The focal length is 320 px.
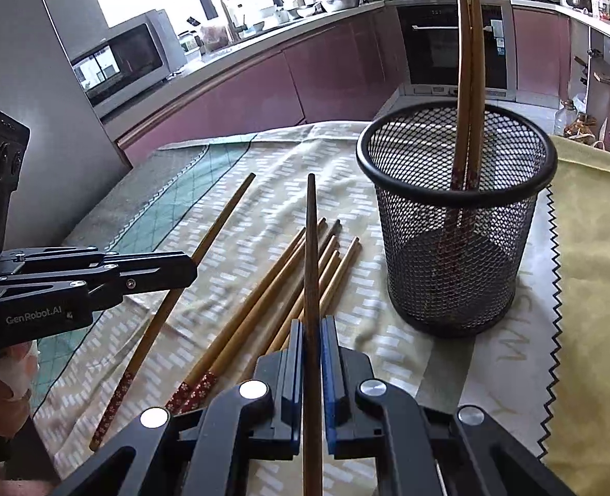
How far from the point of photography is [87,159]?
48.8cm

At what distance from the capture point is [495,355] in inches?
5.52

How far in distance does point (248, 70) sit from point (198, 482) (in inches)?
42.71

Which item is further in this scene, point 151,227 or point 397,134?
point 151,227

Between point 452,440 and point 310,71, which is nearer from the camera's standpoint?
point 452,440

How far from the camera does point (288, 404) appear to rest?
0.077m

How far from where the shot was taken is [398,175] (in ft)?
0.502

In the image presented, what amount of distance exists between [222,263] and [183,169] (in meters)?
0.241

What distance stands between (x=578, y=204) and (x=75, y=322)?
13.03 inches

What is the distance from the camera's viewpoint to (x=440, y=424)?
0.069m

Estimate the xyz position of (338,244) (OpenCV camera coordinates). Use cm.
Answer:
(2.4, -0.2, 23.4)

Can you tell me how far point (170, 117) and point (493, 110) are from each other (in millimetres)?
783

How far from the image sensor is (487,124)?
137 mm

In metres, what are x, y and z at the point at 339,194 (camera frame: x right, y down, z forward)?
(0.030, -0.047, 0.278)

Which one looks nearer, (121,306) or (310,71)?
(121,306)

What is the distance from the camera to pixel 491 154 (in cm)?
13.9

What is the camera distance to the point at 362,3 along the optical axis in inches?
65.89

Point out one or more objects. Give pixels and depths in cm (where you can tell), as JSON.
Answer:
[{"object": "black mesh cup", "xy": [457, 244]}, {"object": "darker chopstick", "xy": [311, 244], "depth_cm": 15.7}]
